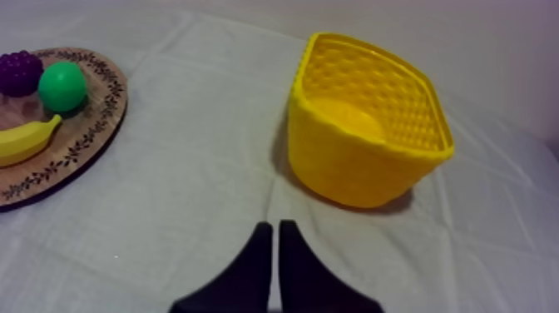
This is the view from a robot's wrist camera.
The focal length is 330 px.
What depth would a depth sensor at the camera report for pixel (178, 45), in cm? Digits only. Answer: 49.3
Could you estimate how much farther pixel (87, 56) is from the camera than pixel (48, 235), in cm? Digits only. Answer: 17.4
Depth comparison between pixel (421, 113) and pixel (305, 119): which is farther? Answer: pixel (421, 113)
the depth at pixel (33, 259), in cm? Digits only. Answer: 20.9
